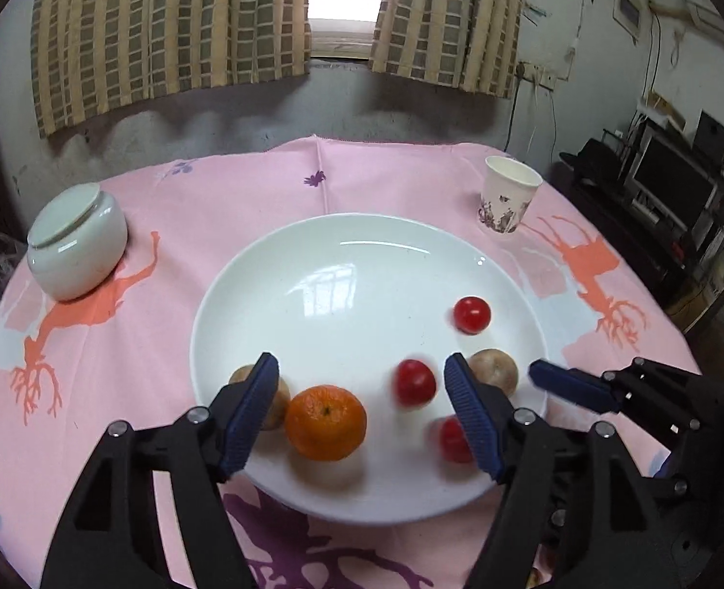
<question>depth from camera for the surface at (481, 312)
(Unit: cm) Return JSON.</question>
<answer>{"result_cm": 22}</answer>
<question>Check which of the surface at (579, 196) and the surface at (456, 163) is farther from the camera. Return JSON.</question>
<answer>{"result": "surface at (579, 196)"}</answer>
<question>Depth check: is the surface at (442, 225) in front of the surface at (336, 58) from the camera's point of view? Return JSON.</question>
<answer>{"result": true}</answer>
